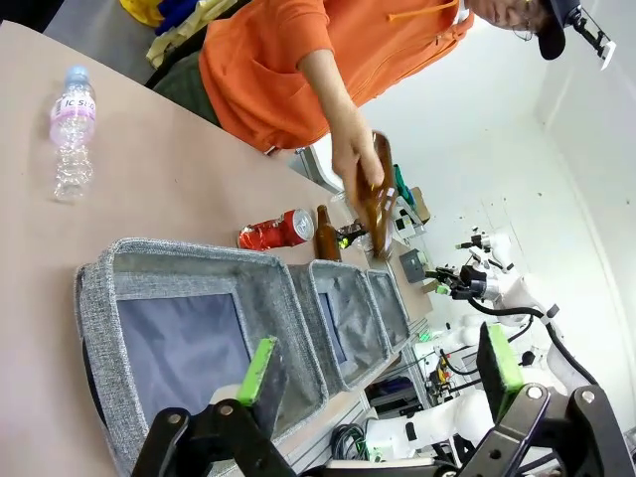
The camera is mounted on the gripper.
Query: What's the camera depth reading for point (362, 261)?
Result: around 1.21 m
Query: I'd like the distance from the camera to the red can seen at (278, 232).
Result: around 0.55 m
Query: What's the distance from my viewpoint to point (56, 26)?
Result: around 1.19 m
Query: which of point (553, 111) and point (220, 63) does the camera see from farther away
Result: point (553, 111)
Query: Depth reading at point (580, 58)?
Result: around 2.10 m
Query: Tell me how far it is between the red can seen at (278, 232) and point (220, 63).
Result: around 0.38 m
